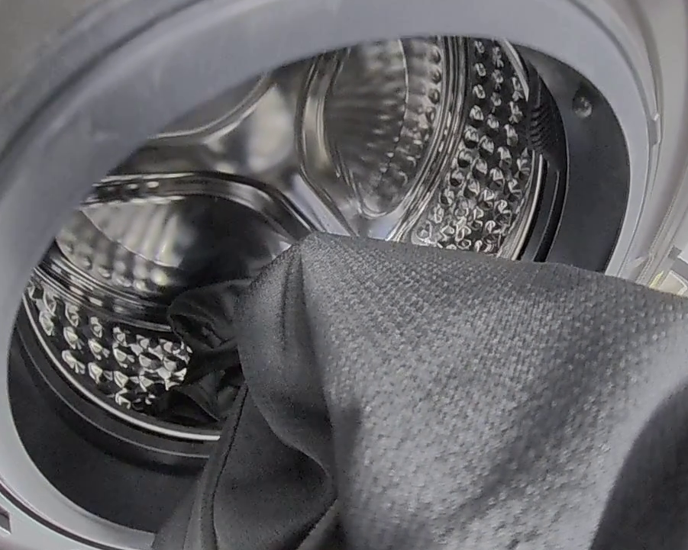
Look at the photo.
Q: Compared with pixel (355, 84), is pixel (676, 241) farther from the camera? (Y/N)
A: N
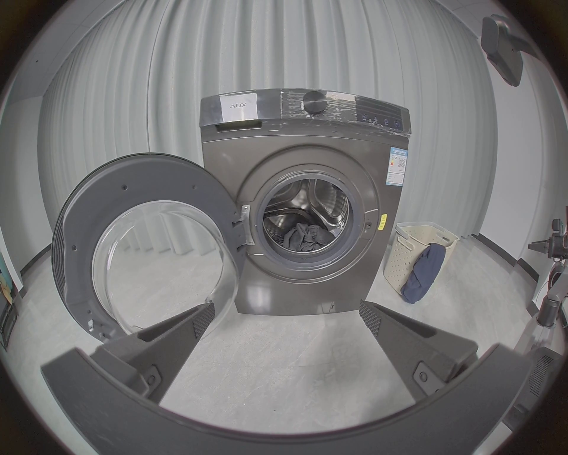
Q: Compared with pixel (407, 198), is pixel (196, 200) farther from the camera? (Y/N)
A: N
